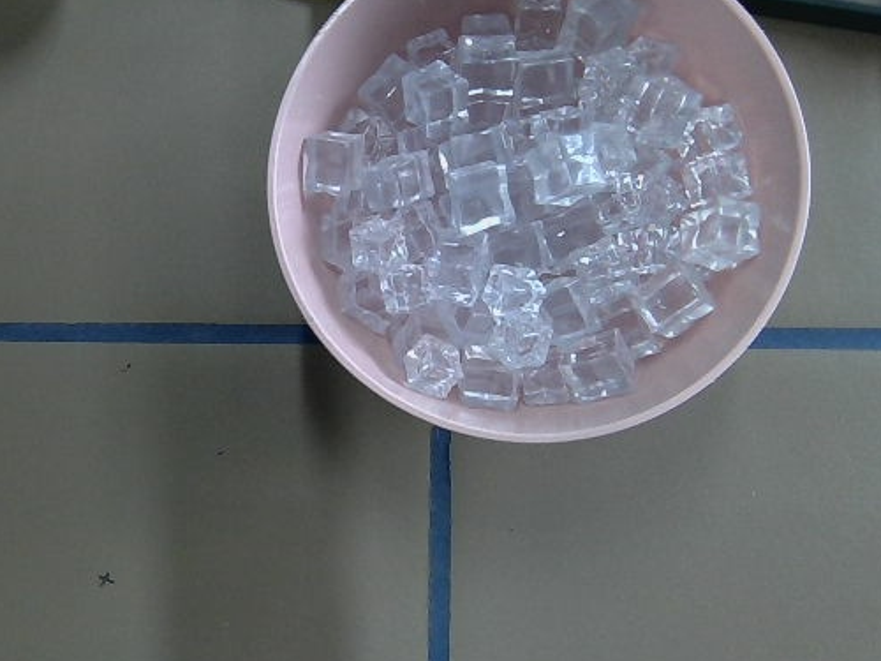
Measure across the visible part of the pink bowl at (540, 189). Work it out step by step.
Real size ≈ 20.5 cm
Opposite edges: (268, 189), (807, 189)
Apparent size = 807 - 268 = 539 px
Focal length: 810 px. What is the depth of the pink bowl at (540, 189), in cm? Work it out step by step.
Depth = focal length × real size / apparent size = 810 × 20.5 / 539 = 30.8 cm
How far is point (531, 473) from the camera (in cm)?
39.7
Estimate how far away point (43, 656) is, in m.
0.413
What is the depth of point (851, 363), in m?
0.387
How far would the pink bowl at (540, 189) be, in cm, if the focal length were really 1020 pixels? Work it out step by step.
Depth = focal length × real size / apparent size = 1020 × 20.5 / 539 = 38.8 cm
